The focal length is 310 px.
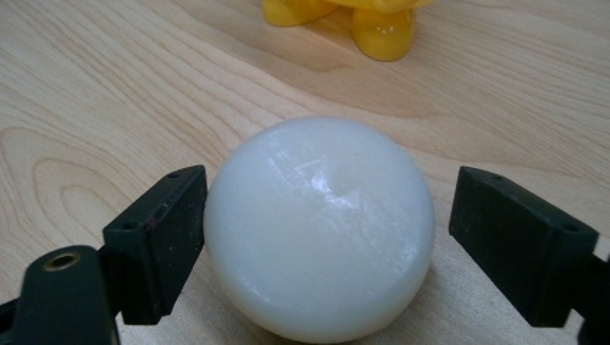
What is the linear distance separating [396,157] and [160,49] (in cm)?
14.5

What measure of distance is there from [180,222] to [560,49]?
7.94 inches

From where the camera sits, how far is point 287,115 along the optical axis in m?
0.145

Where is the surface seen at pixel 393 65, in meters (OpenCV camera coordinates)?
(0.045, -0.055, 0.159)

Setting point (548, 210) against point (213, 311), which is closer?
point (548, 210)

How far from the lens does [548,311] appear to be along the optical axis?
0.218 ft

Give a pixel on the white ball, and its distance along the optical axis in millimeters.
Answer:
[320, 227], 82 millimeters

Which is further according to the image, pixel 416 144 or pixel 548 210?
pixel 416 144

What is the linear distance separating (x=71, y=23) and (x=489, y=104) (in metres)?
0.236

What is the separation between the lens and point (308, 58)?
164 millimetres

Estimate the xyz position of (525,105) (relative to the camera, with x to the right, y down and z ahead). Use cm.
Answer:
(10.3, -3.1, 14.5)

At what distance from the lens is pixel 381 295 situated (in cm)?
7.8

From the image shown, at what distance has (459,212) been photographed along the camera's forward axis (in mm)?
92

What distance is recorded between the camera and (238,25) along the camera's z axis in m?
0.179

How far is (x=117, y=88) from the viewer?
157 millimetres

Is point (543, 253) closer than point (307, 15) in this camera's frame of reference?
Yes

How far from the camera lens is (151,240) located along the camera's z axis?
0.062 metres

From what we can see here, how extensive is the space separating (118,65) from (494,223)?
0.184m
